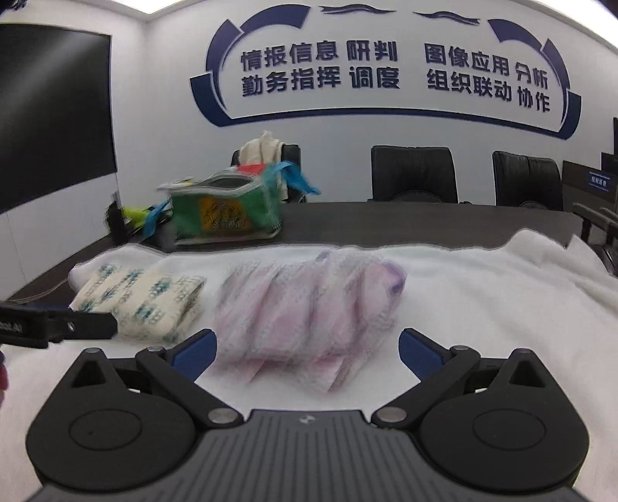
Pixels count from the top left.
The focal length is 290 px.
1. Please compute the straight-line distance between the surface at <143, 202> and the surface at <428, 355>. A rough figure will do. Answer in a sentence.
Measured point to point, the surface at <143, 202> and the surface at <428, 355> are 2.9 metres apart.
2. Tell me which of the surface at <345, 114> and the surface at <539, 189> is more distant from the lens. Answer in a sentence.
Of the surface at <345, 114> and the surface at <539, 189>, the one sitting further away is the surface at <345, 114>.
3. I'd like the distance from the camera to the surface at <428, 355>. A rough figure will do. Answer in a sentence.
The camera is separated from the surface at <428, 355> by 0.1 metres.
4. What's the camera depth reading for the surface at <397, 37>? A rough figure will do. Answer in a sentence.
From the viewpoint of this photo, the surface at <397, 37> is 1.8 metres away.
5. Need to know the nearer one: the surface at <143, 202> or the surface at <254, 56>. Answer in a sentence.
The nearer to the camera, of the surface at <143, 202> and the surface at <254, 56>, is the surface at <254, 56>.
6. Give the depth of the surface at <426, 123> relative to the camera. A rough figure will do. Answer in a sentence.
The surface at <426, 123> appears at a camera distance of 2.1 metres.
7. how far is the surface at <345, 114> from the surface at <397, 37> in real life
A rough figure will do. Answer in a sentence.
The distance separating the surface at <397, 37> and the surface at <345, 114> is roughly 0.9 metres.
